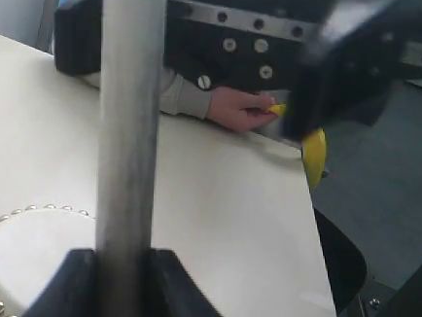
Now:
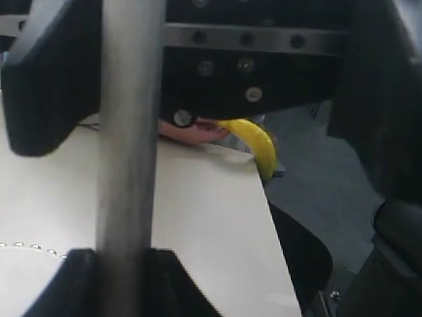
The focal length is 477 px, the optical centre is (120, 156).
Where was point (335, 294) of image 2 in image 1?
[375, 301]
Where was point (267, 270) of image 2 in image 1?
[306, 269]
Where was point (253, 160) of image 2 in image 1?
[300, 158]
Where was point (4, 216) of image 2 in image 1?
[49, 180]
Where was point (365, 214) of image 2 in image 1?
[403, 226]
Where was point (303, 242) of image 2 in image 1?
[339, 246]
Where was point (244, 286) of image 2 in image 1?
[281, 281]
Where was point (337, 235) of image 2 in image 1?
[371, 244]
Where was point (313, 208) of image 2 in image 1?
[349, 213]
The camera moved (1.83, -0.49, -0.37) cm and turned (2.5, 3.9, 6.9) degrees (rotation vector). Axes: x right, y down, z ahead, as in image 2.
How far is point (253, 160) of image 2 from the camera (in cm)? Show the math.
Same point in image 1: (300, 158)
Lens distortion: small
Corrected for the turn = (300, 158) rotated by (-2.5, -3.9, -6.9) degrees = (264, 159)
Disparity in x = 264 - 253 = 11 px
Pixels from centre = 264 - 120 = 144 px
Depth = (focal length * move right - pixels from centre * move ahead) / disparity = (477 * 1.83 - 144 * (-0.37)) / 11 = (872.91 - (-53.28)) / 11 = 926.19 / 11 = 84.2 cm
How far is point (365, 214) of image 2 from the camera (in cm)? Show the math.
Same point in image 1: (403, 226)
Lens distortion: too large to triangulate
Estimated depth: about 256.3 cm
